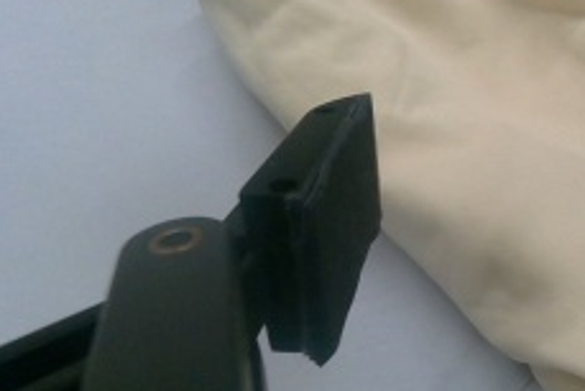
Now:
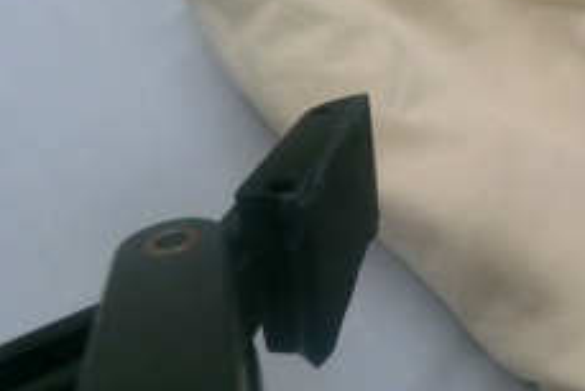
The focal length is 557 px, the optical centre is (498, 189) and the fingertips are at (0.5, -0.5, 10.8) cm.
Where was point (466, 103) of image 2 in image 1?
[465, 103]
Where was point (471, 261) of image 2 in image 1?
[470, 250]
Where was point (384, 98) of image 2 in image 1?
[387, 98]
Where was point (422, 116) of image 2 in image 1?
[424, 115]
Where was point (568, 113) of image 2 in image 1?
[562, 114]
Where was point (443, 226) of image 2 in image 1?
[443, 217]
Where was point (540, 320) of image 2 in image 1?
[533, 304]
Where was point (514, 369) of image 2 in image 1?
[509, 351]
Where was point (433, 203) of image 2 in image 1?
[433, 196]
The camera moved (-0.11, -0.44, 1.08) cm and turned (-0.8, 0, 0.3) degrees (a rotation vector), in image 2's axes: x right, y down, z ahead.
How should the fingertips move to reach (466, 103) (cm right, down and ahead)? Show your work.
Match in image 1: (465, 103)
Lens distortion: small
With the camera's turn undone = (465, 103) rotated by (0.8, 0, -0.3) degrees = (464, 95)
Disparity in y = 95 - 103 = -8 px, too small to triangulate
Depth by eye: about 20.4 cm
Right of the camera = (x - centre x) * depth / focal length = (466 - 498) * 20.4 / 557 = -1.2 cm
Down from the camera = (y - centre y) * depth / focal length = (103 - 189) * 20.4 / 557 = -3.1 cm
From the fingertips = (right, down, depth) - fingertips = (-1.2, -3.1, 20.4) - (0.5, -0.5, 10.8) = (-1.7, -2.6, 9.6) cm
Would the fingertips close on that exact spot? no
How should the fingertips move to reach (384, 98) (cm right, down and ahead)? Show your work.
Match in image 1: (387, 98)
Lens distortion: small
With the camera's turn undone = (387, 98) rotated by (0.8, 0, -0.3) degrees = (386, 91)
Disparity in y = 91 - 98 = -7 px, too small to triangulate
Depth by eye: about 19.1 cm
Right of the camera = (x - centre x) * depth / focal length = (384 - 498) * 19.1 / 557 = -3.9 cm
Down from the camera = (y - centre y) * depth / focal length = (98 - 189) * 19.1 / 557 = -3.1 cm
From the fingertips = (right, down, depth) - fingertips = (-3.9, -3.1, 19.1) - (0.5, -0.5, 10.8) = (-4.4, -2.6, 8.3) cm
Would the fingertips close on that exact spot? no
